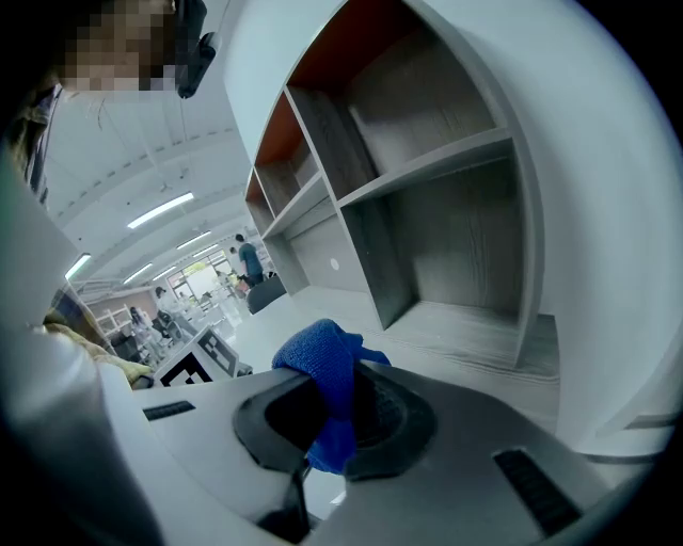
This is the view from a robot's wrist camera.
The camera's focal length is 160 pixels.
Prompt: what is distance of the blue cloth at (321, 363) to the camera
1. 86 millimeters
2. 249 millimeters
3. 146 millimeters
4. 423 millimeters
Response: 1

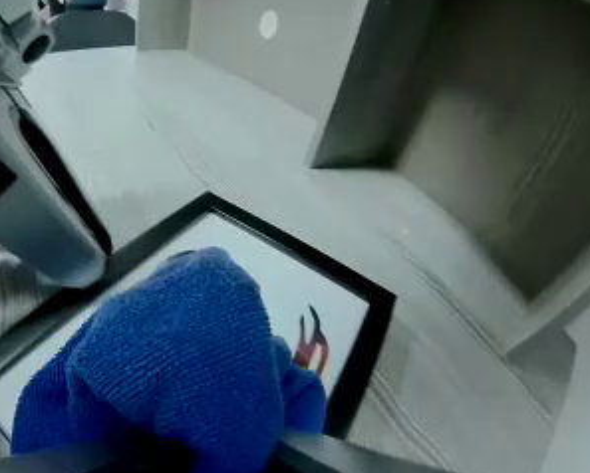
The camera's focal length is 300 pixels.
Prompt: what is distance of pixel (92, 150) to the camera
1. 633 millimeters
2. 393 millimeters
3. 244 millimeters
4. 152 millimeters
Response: 3

